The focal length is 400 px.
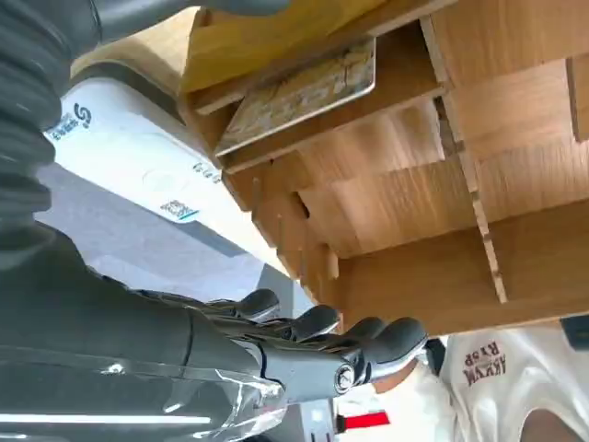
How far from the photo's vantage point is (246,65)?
0.164m

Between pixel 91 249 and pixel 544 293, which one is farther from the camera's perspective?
pixel 91 249

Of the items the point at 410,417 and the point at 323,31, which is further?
the point at 410,417

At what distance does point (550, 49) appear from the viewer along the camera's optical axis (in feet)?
0.494

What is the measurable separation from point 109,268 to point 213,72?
8.274 feet

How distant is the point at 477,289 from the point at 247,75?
0.561ft

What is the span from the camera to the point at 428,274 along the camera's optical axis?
0.796 feet

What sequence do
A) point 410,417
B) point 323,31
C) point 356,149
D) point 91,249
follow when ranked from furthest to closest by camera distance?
1. point 91,249
2. point 410,417
3. point 356,149
4. point 323,31

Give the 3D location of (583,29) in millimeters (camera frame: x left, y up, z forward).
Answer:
(-110, 73, 144)

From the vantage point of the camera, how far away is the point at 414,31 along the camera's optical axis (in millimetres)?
162

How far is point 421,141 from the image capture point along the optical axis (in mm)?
188

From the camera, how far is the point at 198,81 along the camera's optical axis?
171 millimetres

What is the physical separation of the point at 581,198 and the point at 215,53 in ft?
0.699

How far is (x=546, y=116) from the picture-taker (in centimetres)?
17.9

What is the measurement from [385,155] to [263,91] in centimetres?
7.6

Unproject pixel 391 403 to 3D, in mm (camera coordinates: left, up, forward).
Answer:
(-176, -330, 702)

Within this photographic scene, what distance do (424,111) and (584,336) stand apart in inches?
13.92

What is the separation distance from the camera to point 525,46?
0.498 feet

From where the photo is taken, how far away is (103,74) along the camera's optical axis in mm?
222

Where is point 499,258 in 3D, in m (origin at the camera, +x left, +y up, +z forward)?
(-0.121, -0.022, 0.226)

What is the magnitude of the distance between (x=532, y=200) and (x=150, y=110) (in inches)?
8.93

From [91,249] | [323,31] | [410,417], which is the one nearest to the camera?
[323,31]

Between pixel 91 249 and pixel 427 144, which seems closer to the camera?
pixel 427 144
